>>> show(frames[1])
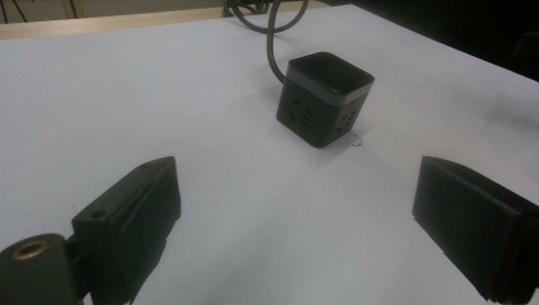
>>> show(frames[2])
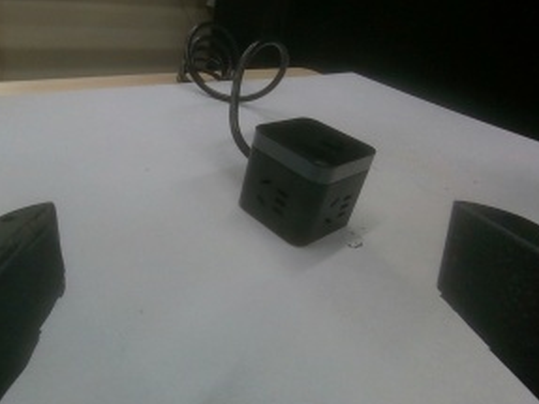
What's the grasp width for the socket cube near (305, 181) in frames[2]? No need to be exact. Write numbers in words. seven centimetres
